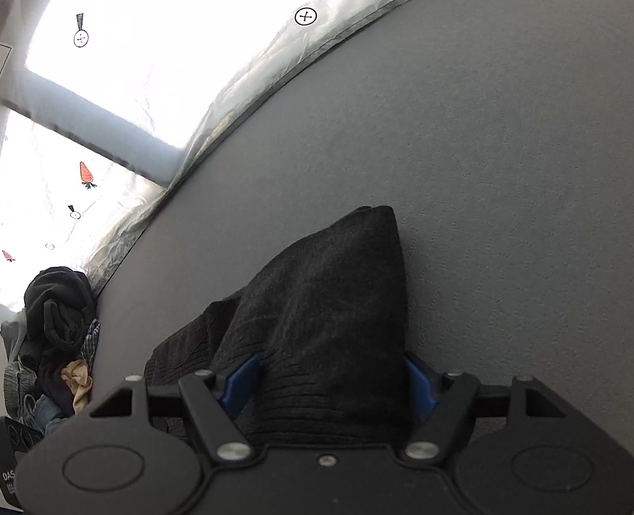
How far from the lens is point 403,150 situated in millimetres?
189

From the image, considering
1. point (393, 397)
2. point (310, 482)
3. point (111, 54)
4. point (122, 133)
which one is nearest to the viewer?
point (310, 482)

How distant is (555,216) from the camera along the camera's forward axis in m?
0.11

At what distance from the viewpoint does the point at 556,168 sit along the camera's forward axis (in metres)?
0.12

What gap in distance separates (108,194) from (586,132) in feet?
2.33

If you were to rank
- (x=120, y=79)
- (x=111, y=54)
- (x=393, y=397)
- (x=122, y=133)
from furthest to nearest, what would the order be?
(x=122, y=133), (x=120, y=79), (x=111, y=54), (x=393, y=397)

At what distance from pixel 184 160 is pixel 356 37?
0.35m

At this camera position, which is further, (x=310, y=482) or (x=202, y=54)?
(x=202, y=54)

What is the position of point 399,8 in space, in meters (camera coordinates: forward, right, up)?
(0.271, 0.087, 0.281)

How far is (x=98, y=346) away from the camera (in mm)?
624

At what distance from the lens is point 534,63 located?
0.14 metres

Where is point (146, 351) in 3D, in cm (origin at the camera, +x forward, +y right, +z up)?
(36.2, -22.1, -11.8)

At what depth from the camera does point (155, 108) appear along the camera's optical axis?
422 millimetres

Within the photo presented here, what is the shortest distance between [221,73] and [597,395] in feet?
1.73

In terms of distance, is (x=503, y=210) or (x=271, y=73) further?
(x=271, y=73)

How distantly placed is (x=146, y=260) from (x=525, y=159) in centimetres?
54.5

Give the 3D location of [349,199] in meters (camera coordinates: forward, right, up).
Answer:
(0.204, 0.020, 0.037)

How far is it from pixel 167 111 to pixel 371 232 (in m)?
0.45

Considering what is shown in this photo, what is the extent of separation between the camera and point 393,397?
0.339 ft

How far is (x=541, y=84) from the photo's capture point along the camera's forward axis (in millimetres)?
133

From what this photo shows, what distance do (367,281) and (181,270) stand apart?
0.29m

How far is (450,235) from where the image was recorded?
0.15 metres
